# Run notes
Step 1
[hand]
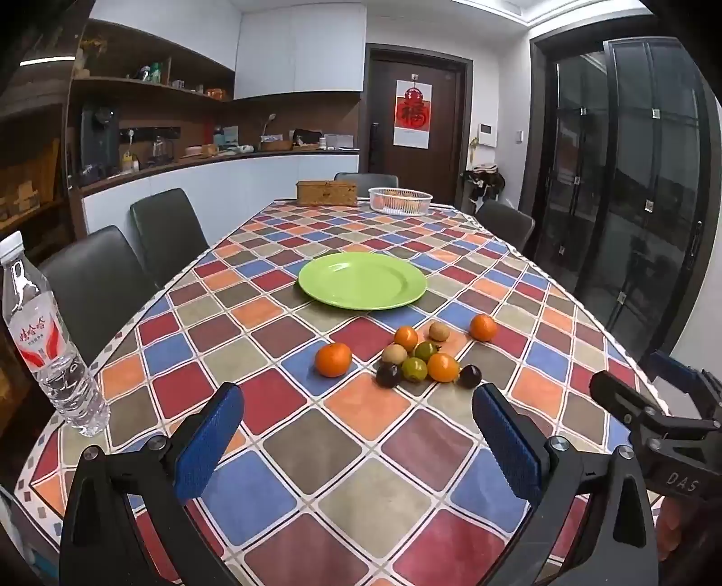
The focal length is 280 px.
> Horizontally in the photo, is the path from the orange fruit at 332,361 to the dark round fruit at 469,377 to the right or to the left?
right
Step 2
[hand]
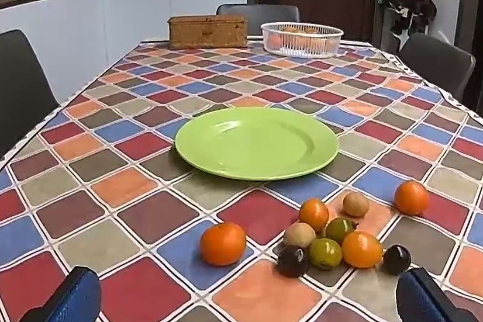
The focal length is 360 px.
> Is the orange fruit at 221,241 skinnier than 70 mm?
yes
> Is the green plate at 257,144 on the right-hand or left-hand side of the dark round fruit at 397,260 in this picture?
left
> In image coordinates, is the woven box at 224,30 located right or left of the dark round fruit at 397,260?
left
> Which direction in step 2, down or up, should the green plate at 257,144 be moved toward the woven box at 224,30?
up
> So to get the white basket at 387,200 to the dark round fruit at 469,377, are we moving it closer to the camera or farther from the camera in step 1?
closer
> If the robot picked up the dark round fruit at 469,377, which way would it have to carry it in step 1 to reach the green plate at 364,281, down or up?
up
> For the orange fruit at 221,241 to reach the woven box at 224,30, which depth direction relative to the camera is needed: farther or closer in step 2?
farther
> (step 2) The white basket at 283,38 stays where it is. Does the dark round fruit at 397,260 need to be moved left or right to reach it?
left
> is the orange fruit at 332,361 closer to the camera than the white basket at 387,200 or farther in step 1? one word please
closer
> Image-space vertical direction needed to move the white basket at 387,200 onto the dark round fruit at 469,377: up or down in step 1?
down
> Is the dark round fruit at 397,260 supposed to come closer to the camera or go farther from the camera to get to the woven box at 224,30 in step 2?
farther
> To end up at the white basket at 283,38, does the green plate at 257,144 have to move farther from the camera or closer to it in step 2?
farther
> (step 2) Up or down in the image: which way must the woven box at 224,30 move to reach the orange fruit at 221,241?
down
